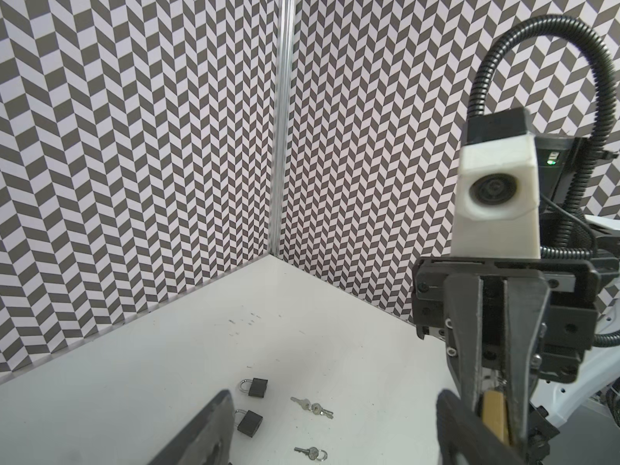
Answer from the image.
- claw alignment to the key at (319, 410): left 2.1 cm, down 36.3 cm
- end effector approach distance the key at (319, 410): 24.7 cm
